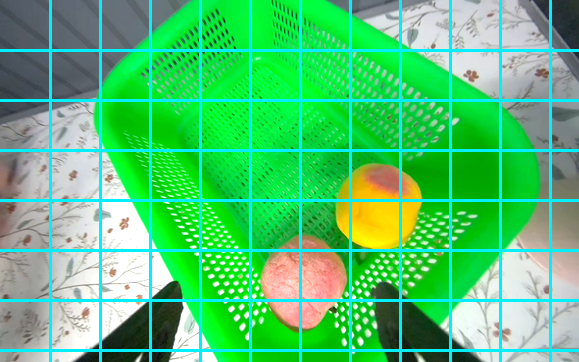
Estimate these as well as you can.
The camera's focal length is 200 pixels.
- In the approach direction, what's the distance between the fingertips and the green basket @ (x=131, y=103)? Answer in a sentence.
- Along where the gripper points, the separation between its tips and the green basket @ (x=131, y=103) is 19.5 centimeters.
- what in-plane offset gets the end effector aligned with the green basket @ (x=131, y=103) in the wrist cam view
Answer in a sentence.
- The in-plane displacement between the gripper axis and the green basket @ (x=131, y=103) amounts to 18.5 centimeters to the left and 5.2 centimeters up.
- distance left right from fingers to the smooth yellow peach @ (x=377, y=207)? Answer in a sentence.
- I need to move sideways to line up with the smooth yellow peach @ (x=377, y=207), and the move is 7.8 centimeters to the right.
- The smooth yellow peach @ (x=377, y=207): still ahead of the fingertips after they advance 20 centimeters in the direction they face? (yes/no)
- No.
